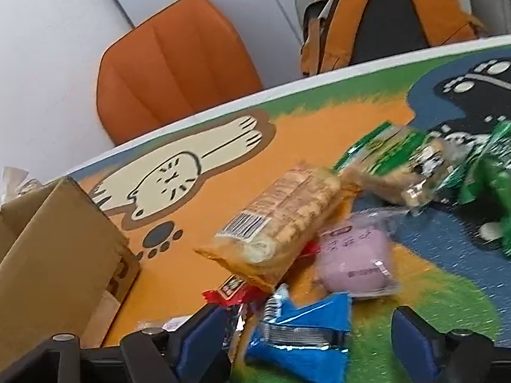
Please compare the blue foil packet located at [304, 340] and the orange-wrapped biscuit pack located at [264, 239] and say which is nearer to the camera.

blue foil packet

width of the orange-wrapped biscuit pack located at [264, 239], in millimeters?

39

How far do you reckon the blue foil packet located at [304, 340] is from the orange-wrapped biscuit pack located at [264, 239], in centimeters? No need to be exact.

6

